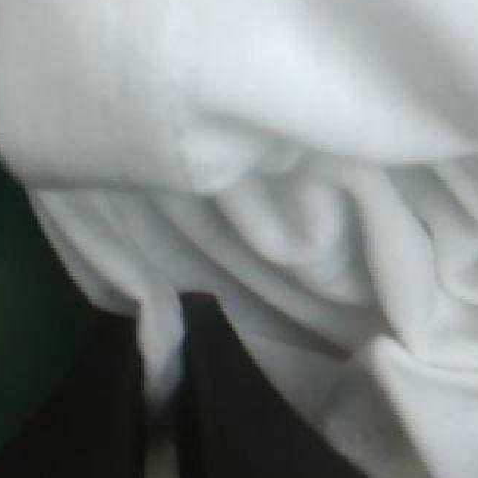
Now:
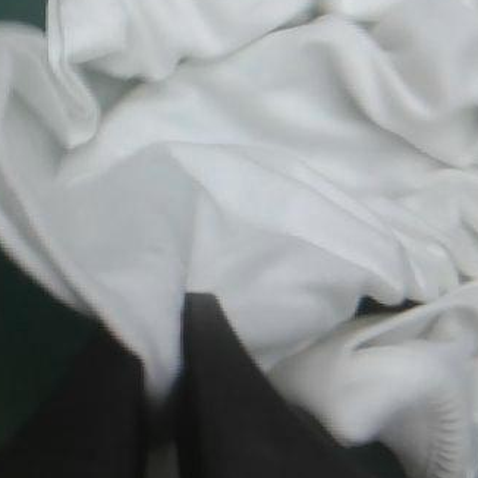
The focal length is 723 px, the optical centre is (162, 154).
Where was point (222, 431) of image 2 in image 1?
on the gripper
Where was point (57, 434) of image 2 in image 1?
on the gripper
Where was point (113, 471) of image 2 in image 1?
on the gripper
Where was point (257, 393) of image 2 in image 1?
on the gripper
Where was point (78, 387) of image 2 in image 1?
on the gripper
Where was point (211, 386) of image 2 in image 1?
on the gripper
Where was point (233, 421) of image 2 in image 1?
on the gripper
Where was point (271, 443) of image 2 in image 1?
on the gripper
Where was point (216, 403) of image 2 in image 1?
on the gripper
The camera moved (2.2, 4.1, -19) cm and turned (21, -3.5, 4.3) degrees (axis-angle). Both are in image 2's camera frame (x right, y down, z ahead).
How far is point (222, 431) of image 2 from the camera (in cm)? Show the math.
Same point in image 1: it moves with the camera, so can't triangulate
Depth ≈ 7.7 cm
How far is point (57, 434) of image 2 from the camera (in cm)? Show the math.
Same point in image 1: it moves with the camera, so can't triangulate
Depth ≈ 7.7 cm
